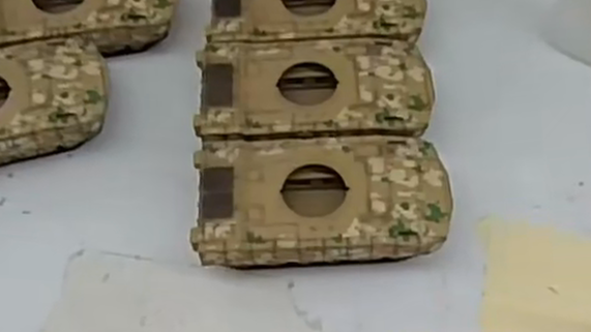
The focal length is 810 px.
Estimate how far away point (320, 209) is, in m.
0.30
